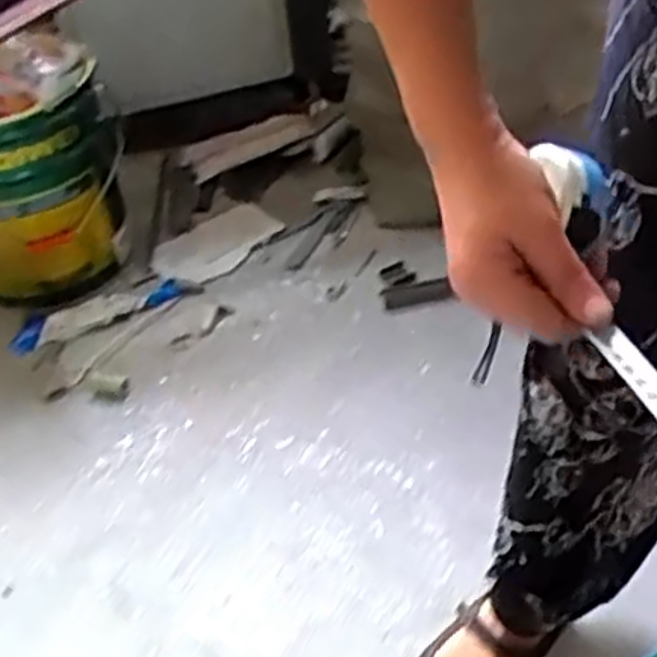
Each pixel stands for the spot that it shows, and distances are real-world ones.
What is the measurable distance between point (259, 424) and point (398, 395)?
0.631 feet

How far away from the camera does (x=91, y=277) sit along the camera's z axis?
1.42 metres

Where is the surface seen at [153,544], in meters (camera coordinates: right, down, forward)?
(-0.208, 0.256, 1.071)

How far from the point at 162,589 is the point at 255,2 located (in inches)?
40.89

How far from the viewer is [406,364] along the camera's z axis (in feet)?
4.13

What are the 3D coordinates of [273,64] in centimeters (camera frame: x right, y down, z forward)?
(-10.3, -49.2, 164.5)

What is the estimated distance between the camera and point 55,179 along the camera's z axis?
4.254 ft

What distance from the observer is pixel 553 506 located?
0.76 metres

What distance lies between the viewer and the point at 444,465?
3.653 ft

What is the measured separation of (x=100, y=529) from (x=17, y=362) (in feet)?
1.13

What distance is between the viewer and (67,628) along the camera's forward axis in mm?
1009

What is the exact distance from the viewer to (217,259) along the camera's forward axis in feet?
4.79

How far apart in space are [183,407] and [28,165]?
40.6cm

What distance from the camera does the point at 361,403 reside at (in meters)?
1.22

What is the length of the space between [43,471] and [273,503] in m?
0.32

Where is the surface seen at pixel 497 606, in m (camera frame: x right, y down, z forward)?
(0.155, 0.255, 0.834)

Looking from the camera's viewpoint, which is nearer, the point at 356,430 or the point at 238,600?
the point at 238,600

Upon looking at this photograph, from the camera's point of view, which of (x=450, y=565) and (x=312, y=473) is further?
(x=312, y=473)

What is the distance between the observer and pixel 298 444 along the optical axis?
1.17 meters

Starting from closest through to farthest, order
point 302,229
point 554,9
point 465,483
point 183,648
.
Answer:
point 183,648 < point 465,483 < point 554,9 < point 302,229

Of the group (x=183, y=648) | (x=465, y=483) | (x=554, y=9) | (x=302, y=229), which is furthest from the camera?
(x=302, y=229)

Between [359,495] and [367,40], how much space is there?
31.02 inches

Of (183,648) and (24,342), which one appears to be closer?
(183,648)
